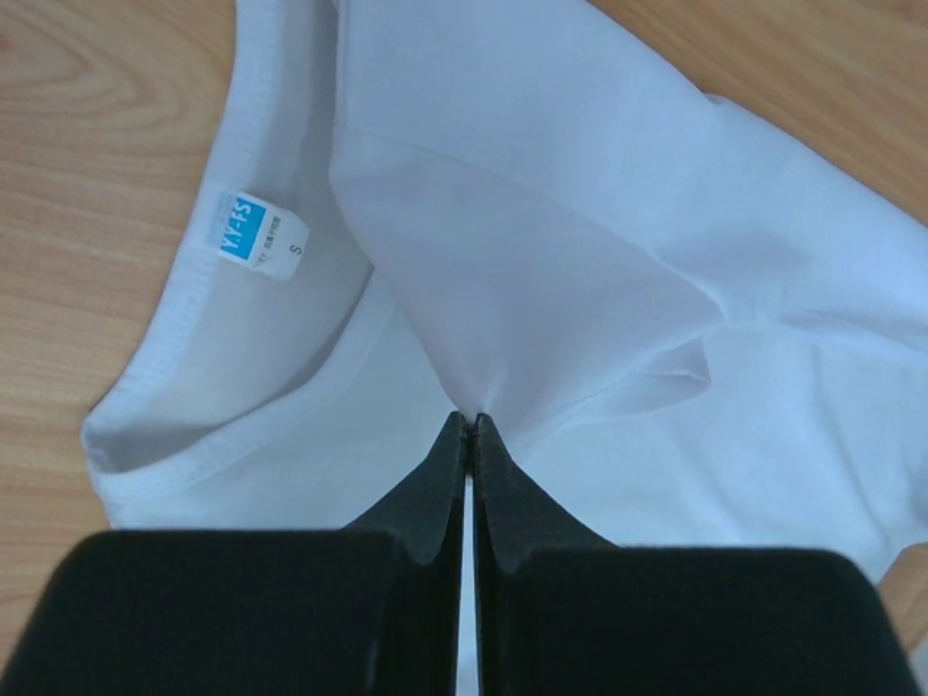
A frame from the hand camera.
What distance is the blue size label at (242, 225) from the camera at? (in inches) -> 7.7 inches
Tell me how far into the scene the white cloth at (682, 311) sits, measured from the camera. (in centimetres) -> 25.5 centimetres
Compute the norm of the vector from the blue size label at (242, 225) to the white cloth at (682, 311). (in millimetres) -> 186 millimetres
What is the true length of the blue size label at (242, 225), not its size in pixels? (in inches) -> 0.8 inches
